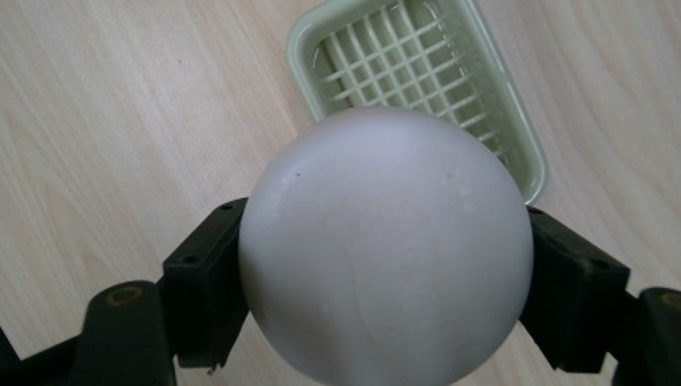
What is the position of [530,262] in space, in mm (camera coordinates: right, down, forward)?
(41, 15, 75)

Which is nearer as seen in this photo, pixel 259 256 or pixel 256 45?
pixel 259 256

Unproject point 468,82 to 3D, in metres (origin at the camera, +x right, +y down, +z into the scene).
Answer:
(0.062, -0.053, 0.167)

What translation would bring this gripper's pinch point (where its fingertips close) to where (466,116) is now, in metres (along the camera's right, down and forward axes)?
(0.053, -0.044, 0.058)

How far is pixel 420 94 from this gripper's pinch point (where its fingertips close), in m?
0.085

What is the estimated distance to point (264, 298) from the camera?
0.242ft

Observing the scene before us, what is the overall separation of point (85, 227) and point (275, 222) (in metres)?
0.186

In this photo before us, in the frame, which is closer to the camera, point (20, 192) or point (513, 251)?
point (513, 251)

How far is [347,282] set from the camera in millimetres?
68

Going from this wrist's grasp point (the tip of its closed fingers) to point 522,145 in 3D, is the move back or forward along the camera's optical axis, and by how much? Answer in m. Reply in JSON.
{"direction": "forward", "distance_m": 0.042}

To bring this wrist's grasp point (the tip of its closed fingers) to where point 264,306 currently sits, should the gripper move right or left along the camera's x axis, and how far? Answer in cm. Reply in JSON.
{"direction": "left", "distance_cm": 2.5}

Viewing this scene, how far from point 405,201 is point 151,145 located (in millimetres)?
173

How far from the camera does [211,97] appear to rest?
18.8 centimetres

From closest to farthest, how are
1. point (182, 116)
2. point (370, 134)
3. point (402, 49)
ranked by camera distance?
point (370, 134) < point (402, 49) < point (182, 116)

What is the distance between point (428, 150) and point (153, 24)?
0.184 m

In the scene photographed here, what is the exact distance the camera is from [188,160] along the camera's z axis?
0.629 feet

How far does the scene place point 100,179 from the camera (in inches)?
7.68

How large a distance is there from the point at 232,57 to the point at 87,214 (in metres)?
0.122

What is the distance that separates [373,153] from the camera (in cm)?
6.7

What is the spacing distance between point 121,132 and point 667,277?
30.9 centimetres

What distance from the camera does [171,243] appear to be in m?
0.198

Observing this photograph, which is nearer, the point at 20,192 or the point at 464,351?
the point at 464,351

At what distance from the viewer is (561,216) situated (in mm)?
187

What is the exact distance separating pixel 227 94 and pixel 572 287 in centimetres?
17.5

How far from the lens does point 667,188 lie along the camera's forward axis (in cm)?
18.3

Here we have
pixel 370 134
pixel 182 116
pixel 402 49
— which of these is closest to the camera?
pixel 370 134

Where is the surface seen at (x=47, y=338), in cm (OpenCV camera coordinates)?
(-17.5, 8.7, 20.7)
